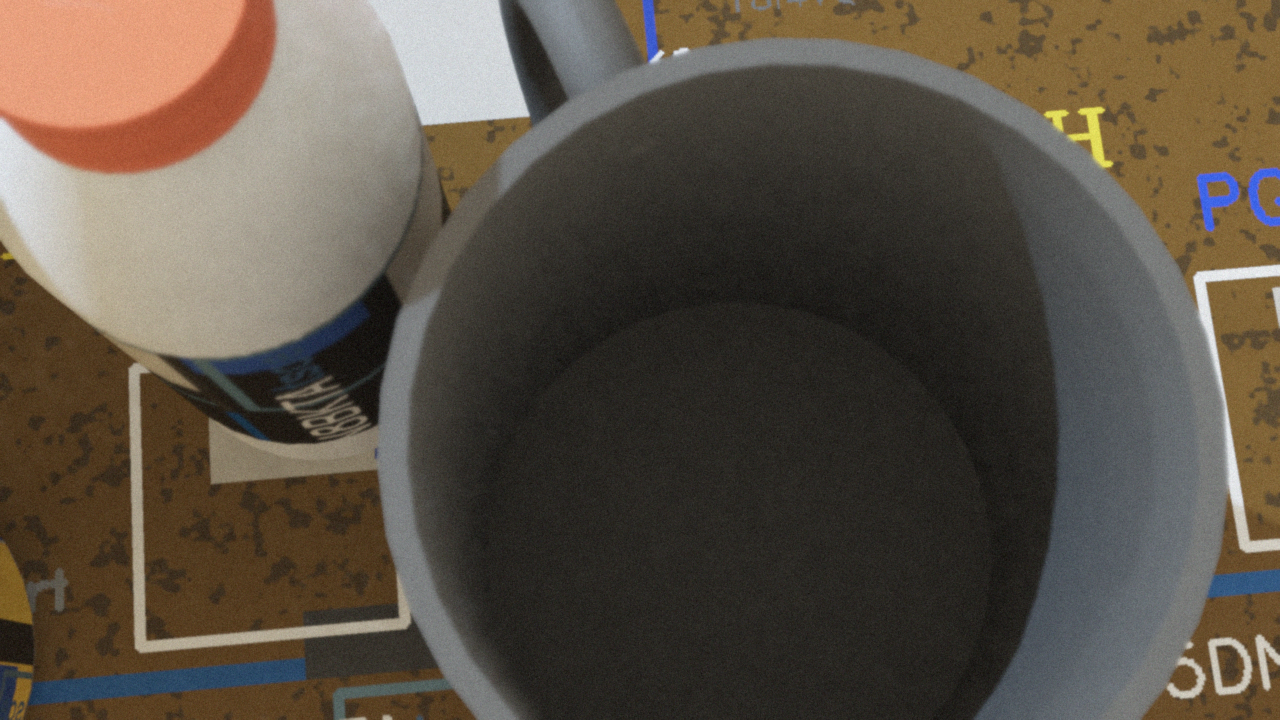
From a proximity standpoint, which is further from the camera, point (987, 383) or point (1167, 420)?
point (987, 383)

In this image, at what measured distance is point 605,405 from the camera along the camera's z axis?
0.269 metres

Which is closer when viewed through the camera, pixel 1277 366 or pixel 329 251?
pixel 329 251

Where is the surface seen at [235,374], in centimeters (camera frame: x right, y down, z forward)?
(-5.0, 0.2, 20.8)

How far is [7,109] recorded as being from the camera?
153 millimetres

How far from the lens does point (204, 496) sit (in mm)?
269

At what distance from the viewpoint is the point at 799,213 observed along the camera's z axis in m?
0.226

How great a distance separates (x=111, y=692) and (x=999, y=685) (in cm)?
13.7

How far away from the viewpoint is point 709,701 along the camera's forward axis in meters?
0.259

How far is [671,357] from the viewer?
27.1 centimetres

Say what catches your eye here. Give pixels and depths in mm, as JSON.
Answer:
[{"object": "mug", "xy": [796, 400], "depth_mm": 269}]

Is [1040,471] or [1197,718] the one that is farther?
[1197,718]

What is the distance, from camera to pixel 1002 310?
0.218m

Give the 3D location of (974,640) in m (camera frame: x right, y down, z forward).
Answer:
(0.052, 0.044, 0.261)

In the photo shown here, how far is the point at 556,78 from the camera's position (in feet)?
0.783

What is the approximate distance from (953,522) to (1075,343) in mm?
70

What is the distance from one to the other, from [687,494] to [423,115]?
79 millimetres
